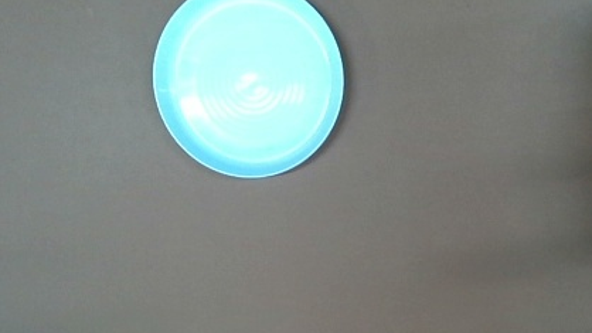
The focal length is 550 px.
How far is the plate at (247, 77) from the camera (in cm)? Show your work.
True size ≈ 18.5 cm
Edge pixels: (153, 78), (343, 78)
Size in pixels = 343 − 153 = 190 px
Depth = focal length × true size ÷ size in pixels = 550 × 18.5 ÷ 190 = 53.6 cm
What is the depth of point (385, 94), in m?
0.541
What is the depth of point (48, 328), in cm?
59.9
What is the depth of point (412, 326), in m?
0.585
